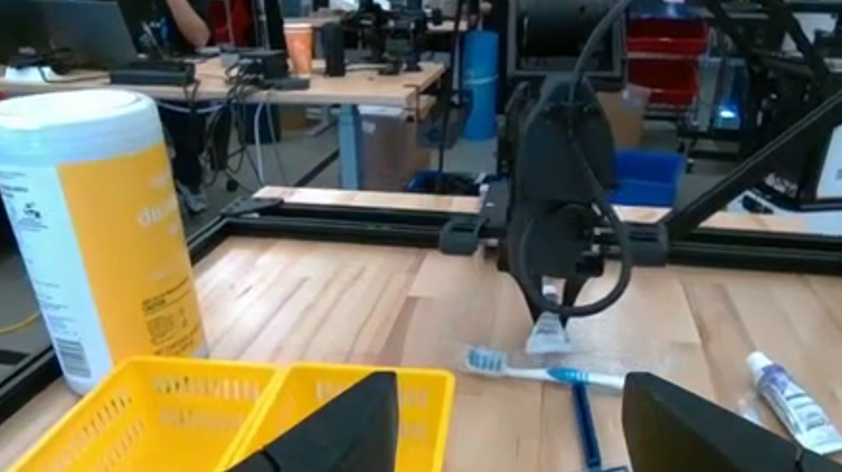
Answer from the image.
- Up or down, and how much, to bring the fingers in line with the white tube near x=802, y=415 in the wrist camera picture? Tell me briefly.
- About 6.8 inches down.
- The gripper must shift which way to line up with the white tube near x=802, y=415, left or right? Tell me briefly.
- Right, no doubt.
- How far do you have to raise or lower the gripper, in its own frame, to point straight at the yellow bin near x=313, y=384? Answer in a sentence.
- You'd move 5.7 inches down.
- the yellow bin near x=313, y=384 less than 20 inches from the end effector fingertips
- yes
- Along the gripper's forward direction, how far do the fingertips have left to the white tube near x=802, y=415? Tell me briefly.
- Roughly 11.4 inches.
